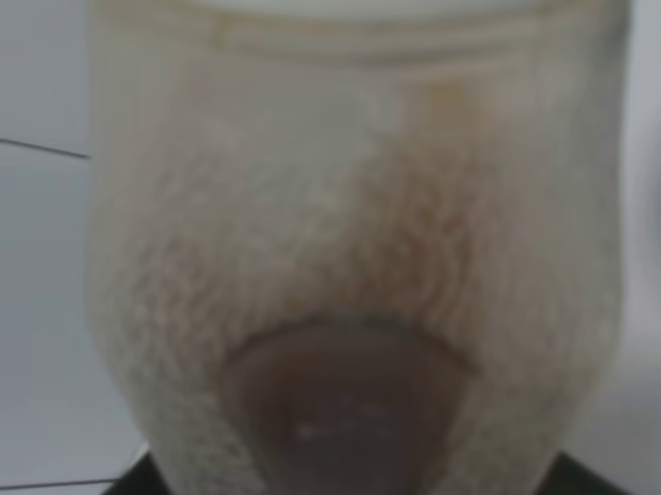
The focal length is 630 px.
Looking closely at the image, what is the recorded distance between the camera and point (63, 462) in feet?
1.85

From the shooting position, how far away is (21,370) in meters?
0.47

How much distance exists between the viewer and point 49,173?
1.162 ft

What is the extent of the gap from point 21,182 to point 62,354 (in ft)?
0.52

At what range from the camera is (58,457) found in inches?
21.96

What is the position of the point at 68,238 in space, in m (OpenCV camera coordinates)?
(-0.158, -0.003, 0.384)

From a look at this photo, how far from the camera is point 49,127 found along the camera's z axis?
0.34 meters

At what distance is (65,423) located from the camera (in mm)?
528

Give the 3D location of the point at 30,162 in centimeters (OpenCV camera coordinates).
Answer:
(-16.5, -4.5, 35.1)

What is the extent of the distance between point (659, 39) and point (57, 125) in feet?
0.93

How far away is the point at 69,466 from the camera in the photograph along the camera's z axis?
570 mm

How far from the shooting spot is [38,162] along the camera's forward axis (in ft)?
1.15

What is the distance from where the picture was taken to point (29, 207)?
0.37 m

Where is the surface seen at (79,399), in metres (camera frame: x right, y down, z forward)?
(-0.200, 0.125, 0.508)
